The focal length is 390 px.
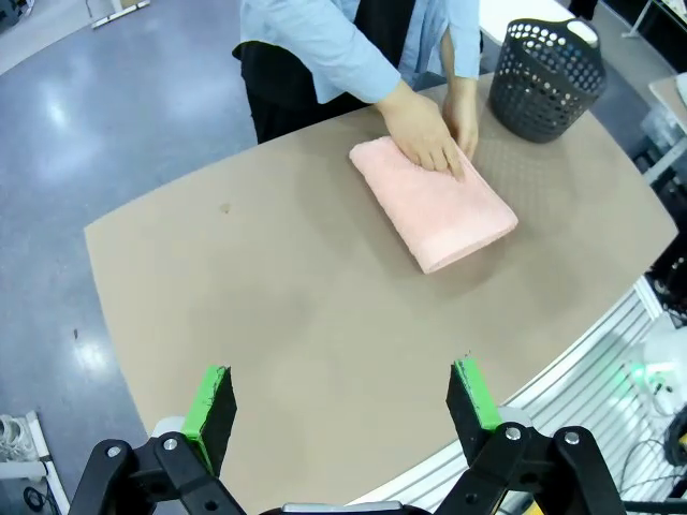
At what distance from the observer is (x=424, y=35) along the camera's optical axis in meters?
0.67

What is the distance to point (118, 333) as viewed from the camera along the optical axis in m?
0.53

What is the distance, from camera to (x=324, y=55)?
0.50m

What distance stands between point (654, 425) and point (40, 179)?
267.6 centimetres

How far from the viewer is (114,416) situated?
1.24 m

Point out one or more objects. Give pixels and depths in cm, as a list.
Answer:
- dark perforated basket (546, 78): 58.5 cm
- pale pink towel (435, 207): 59.6 cm

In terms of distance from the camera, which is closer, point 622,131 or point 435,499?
point 435,499

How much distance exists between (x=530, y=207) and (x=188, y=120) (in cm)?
169.3

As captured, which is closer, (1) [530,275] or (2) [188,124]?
(1) [530,275]

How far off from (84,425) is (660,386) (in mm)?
1880

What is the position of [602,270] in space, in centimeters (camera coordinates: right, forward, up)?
(51.7, 65.1, -1.4)

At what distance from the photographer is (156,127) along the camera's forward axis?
1.75m

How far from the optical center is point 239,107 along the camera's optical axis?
1.83 meters

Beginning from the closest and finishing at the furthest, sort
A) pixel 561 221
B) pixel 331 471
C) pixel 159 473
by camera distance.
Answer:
pixel 159 473 < pixel 331 471 < pixel 561 221

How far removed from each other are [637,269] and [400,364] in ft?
1.87

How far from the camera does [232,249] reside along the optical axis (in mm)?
602

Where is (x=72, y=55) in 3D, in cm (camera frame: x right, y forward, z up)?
(-189.0, 196.7, 146.3)

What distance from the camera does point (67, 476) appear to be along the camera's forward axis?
3.607ft
